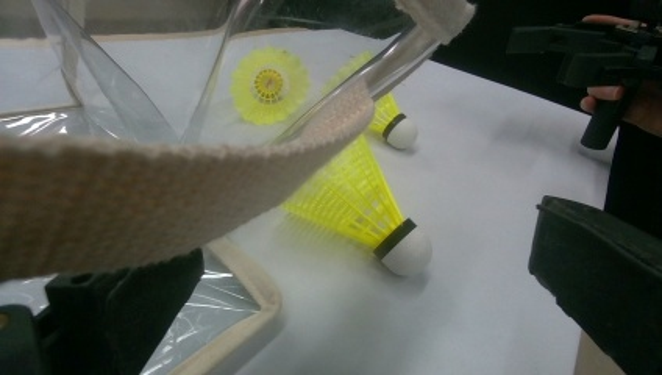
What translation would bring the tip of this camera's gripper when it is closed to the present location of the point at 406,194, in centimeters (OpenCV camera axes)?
(4.5, -0.1, 13.1)

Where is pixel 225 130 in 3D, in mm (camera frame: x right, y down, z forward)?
(-84, -46, 274)

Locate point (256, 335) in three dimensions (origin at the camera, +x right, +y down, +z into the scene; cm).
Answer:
(-2.9, 5.8, 13.2)

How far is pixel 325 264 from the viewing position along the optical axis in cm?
17.7

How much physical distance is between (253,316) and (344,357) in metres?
0.041

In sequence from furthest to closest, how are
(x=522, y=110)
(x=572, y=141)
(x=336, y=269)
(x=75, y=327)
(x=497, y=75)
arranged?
(x=497, y=75), (x=522, y=110), (x=572, y=141), (x=336, y=269), (x=75, y=327)

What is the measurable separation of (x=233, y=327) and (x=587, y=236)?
0.118 meters

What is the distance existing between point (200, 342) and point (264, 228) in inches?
2.82

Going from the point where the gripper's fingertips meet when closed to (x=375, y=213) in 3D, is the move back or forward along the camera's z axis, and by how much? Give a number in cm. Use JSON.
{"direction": "forward", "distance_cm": 6.7}

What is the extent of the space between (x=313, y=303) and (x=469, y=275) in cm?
9.3

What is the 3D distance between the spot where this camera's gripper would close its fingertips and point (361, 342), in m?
0.069

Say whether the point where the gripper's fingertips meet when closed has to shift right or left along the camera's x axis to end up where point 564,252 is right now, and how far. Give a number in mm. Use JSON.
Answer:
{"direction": "right", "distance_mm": 42}

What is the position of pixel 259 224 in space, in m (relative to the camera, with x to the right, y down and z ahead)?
(-0.040, 0.021, 0.192)

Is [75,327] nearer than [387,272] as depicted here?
Yes

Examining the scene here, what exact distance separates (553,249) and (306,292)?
110 mm

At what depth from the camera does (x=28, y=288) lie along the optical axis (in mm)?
127

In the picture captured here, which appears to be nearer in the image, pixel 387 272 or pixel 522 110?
pixel 387 272

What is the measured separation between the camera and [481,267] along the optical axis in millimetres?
196

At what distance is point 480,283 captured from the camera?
186 mm

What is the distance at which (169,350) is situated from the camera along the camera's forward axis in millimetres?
125

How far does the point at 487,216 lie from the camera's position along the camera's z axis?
24.0cm

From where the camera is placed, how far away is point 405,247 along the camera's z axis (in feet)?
0.550

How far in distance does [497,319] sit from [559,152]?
0.274 m

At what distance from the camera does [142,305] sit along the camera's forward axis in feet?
0.206

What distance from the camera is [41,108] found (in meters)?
0.245

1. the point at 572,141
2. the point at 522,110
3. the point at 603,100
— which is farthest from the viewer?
the point at 522,110

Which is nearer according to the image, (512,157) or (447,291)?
(447,291)
